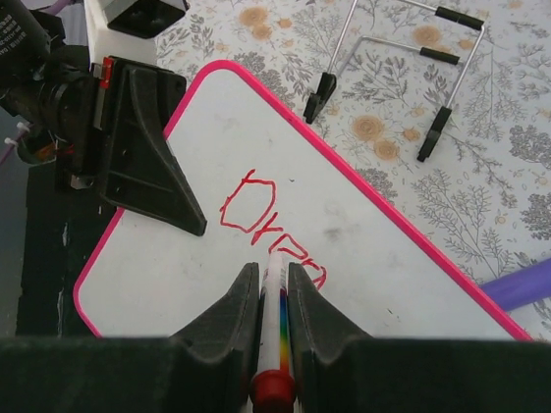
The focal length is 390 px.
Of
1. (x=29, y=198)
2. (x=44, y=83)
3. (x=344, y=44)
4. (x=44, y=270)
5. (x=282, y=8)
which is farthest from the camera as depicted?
(x=282, y=8)

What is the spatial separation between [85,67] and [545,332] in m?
0.47

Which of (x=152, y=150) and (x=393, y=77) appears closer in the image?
(x=152, y=150)

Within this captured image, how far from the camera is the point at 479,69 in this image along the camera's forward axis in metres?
0.52

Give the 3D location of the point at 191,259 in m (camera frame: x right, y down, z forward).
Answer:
(-0.063, 0.040, 0.287)

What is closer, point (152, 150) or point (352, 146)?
point (152, 150)

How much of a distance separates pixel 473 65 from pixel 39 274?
620 millimetres

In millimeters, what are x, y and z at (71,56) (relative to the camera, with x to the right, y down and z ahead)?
(-157, -115, 300)

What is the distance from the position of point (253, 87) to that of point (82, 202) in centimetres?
35.9

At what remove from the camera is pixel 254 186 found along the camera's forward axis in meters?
0.26

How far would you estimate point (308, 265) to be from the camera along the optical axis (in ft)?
0.81

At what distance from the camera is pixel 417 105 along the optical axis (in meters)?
0.50

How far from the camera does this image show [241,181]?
26.1cm

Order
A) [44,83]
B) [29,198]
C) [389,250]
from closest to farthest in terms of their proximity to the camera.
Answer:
[389,250]
[44,83]
[29,198]

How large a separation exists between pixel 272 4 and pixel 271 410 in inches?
25.89

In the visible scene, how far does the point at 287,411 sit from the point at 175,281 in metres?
0.23

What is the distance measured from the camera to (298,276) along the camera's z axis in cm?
13.1

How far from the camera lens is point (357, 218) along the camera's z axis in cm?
23.0

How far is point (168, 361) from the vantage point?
37 mm

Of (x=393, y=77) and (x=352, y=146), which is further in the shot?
(x=393, y=77)

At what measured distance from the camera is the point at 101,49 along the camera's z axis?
0.862ft

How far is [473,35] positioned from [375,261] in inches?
18.54

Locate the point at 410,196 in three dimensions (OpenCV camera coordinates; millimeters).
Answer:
(156, -11, 447)
